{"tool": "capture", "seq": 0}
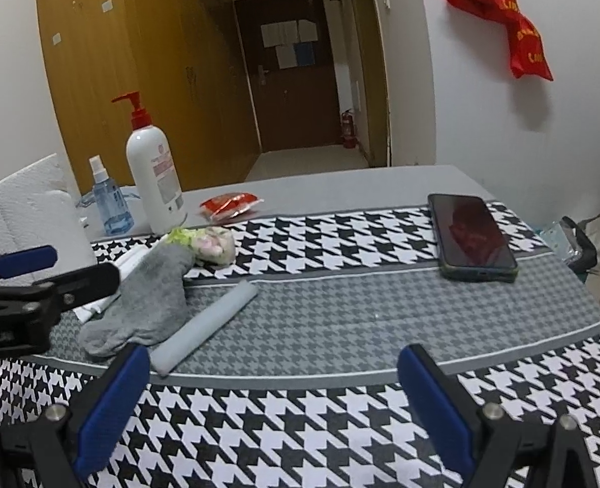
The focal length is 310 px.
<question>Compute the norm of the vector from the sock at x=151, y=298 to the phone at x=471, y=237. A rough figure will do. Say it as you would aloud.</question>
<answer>thirty centimetres</answer>
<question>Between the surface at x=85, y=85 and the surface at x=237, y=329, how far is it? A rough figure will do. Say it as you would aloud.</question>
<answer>one hundred sixty-three centimetres</answer>
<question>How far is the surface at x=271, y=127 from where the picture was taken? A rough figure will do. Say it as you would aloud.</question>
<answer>three hundred seventy centimetres</answer>
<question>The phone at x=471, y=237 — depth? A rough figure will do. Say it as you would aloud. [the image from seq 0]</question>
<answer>twenty-eight centimetres</answer>
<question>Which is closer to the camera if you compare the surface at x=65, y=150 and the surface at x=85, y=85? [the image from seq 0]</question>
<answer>the surface at x=85, y=85</answer>
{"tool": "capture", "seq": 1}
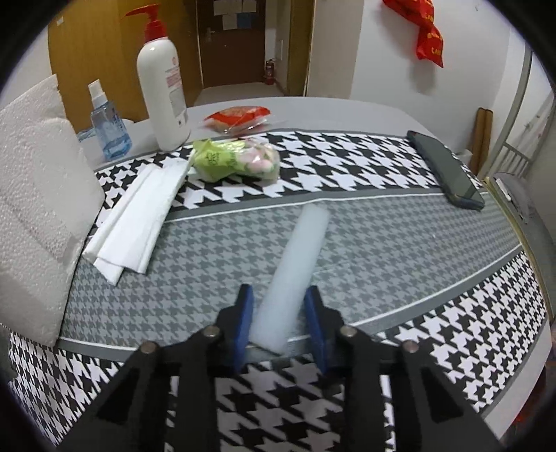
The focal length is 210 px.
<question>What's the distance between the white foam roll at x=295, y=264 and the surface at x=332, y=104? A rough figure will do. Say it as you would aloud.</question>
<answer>thirty-four centimetres</answer>
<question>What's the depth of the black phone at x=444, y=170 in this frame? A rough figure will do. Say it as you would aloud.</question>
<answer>twenty-one centimetres</answer>
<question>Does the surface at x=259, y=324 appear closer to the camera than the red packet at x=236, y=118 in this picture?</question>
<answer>yes</answer>
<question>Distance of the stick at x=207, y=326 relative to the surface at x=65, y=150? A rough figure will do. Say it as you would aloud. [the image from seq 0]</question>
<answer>one hundred seventy-four centimetres</answer>
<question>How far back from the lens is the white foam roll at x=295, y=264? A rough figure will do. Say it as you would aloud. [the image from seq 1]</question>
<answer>thirteen centimetres</answer>
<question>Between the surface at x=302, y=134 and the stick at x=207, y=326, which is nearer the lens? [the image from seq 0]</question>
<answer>the stick at x=207, y=326</answer>
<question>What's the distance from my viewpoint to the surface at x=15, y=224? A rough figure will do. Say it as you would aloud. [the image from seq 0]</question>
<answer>twenty-one centimetres</answer>
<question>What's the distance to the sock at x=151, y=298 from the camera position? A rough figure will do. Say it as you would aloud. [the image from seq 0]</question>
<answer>twenty-four centimetres</answer>
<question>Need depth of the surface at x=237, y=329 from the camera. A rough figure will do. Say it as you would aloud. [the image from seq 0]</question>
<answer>twenty-three centimetres</answer>
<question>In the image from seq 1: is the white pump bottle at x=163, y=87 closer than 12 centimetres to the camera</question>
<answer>no</answer>
